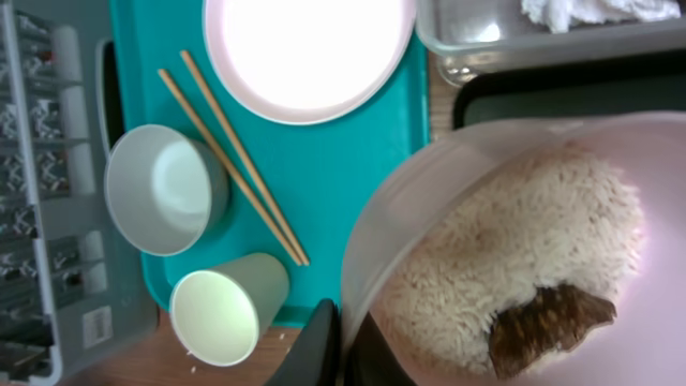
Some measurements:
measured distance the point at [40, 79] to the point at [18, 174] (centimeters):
18.5
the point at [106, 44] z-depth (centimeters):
34.3
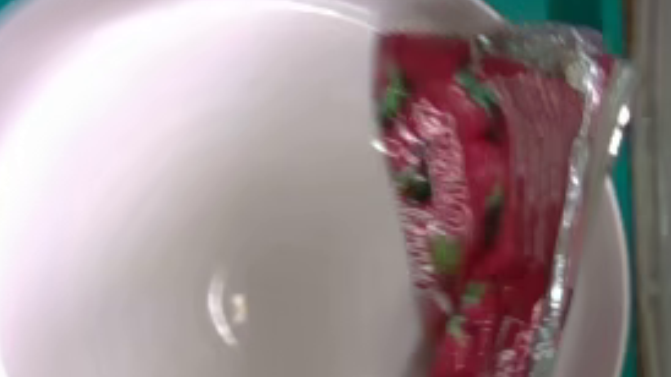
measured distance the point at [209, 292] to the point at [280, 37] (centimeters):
7.0
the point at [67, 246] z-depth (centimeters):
21.7
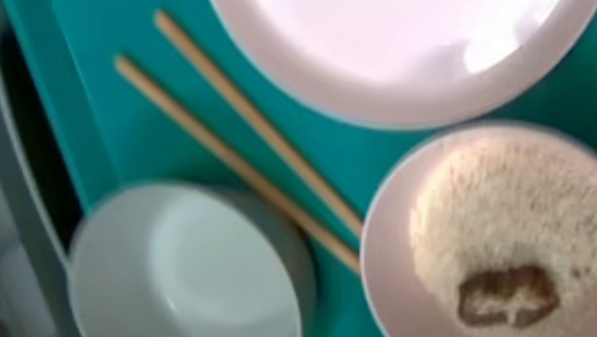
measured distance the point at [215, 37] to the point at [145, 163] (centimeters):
7.9
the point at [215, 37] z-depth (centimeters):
36.5
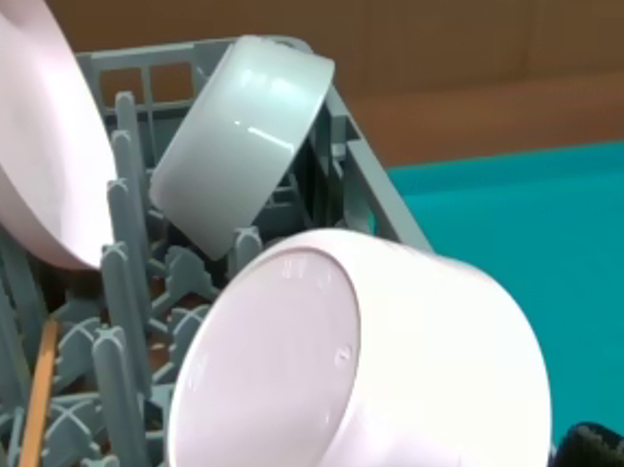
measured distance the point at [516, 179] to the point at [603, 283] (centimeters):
10.9
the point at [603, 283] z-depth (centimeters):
39.5
